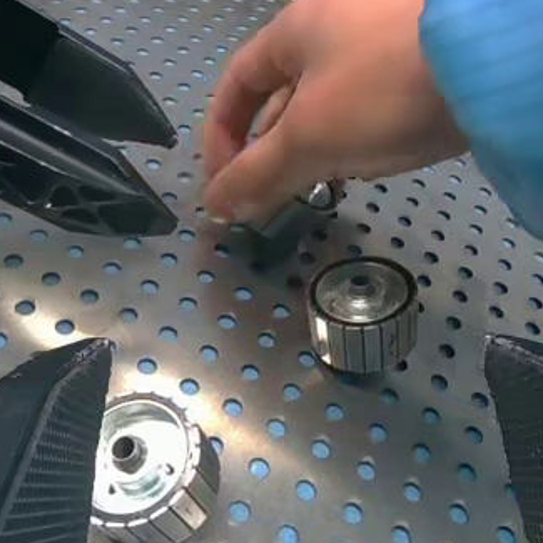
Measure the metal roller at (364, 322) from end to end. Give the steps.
Real size ≈ 4.1 cm
Endpoints: (359, 258), (368, 371)
Apparent size = √((368 − 359)² + (371 − 258)²) = 113 px
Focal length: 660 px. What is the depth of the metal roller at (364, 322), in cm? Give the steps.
Depth = focal length × real size / apparent size = 660 × 4.1 / 113 = 23.9 cm
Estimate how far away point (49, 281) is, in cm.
23.9
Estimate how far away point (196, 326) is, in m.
0.236
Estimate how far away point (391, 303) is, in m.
0.222
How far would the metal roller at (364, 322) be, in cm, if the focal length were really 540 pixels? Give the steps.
Depth = focal length × real size / apparent size = 540 × 4.1 / 113 = 19.6 cm
